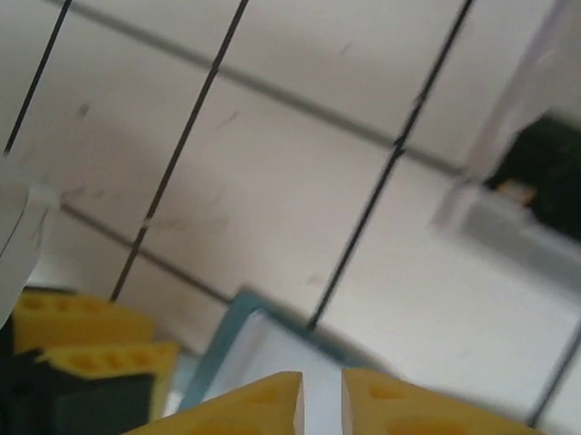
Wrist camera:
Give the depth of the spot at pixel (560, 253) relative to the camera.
19.1 cm
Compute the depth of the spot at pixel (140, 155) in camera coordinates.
25.3 cm
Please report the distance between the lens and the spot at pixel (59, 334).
18.8 cm
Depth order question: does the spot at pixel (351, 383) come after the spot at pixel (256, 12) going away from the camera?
no
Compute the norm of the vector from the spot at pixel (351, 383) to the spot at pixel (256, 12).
20.1 cm
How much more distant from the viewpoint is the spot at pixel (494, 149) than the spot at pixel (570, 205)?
4.1 cm
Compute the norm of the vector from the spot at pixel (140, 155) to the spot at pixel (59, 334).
10.1 cm
